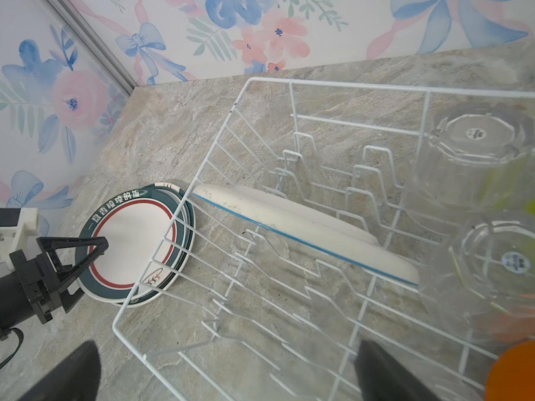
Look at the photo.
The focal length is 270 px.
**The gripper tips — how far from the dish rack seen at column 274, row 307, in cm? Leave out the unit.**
25.8

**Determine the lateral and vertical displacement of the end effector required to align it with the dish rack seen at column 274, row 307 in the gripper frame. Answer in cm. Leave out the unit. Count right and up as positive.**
[6.0, -17.3]

